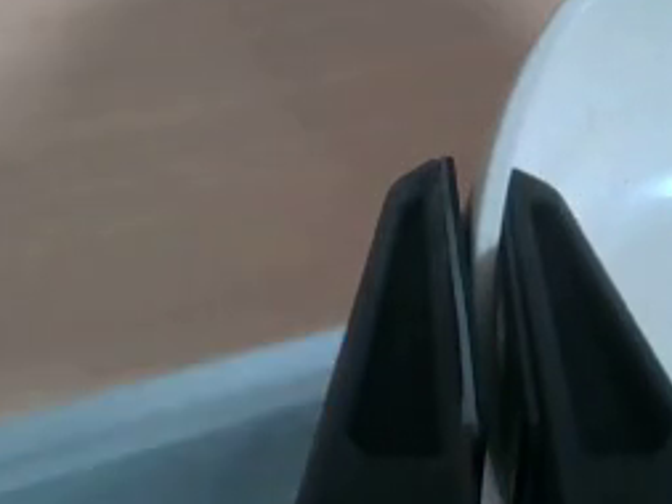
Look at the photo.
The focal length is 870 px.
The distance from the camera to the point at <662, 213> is 0.171 meters.
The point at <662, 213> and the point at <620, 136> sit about 0.022 meters from each other.
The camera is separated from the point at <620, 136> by 0.160 meters.
